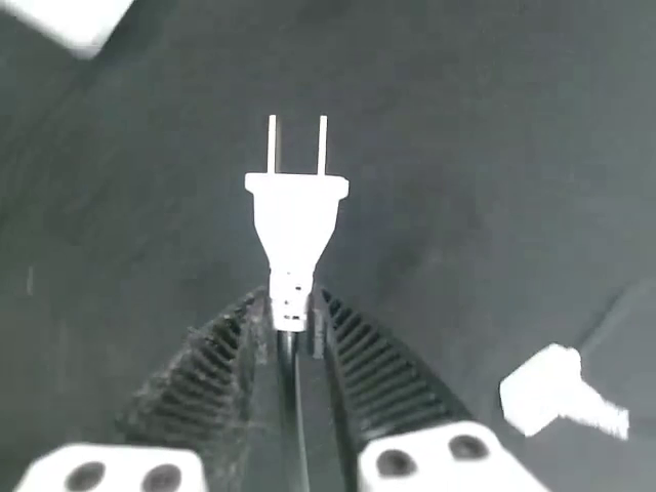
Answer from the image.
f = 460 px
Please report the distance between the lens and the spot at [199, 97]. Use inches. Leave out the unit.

6.9

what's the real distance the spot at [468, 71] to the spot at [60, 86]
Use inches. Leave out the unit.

6.9

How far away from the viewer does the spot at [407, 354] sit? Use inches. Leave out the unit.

4.0

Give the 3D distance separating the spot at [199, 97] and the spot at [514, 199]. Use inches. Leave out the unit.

7.0

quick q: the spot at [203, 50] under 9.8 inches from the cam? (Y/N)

Y.

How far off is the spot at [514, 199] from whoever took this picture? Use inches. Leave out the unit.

10.2

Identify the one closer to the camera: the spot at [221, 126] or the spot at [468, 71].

spot at [221, 126]

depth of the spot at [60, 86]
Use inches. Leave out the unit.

6.2

